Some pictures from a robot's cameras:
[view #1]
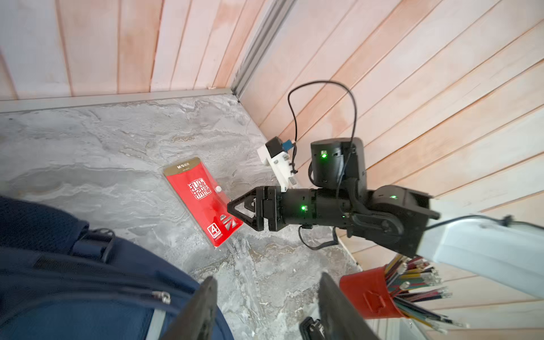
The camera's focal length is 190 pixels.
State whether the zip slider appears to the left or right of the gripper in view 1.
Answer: left
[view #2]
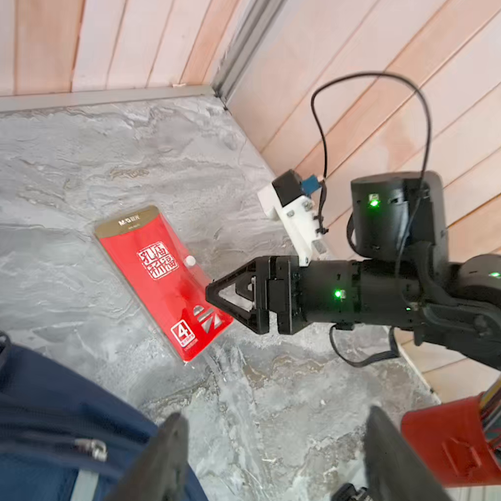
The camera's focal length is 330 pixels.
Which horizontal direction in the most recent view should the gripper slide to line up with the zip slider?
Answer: left
